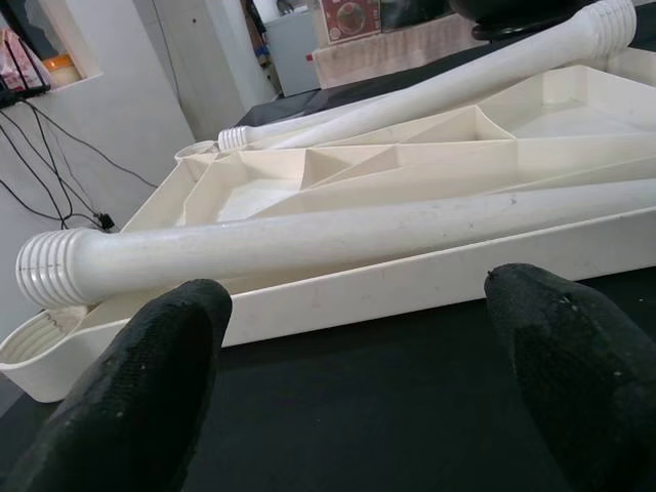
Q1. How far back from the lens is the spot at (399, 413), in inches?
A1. Roughly 6.7 inches from the viewpoint.

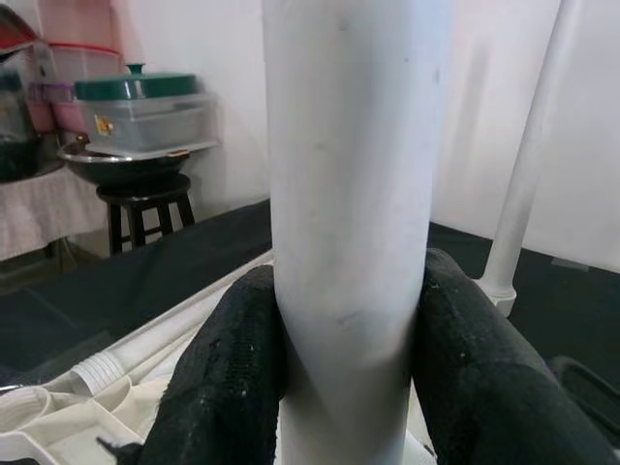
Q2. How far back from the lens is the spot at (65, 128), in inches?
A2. Roughly 39.4 inches from the viewpoint.

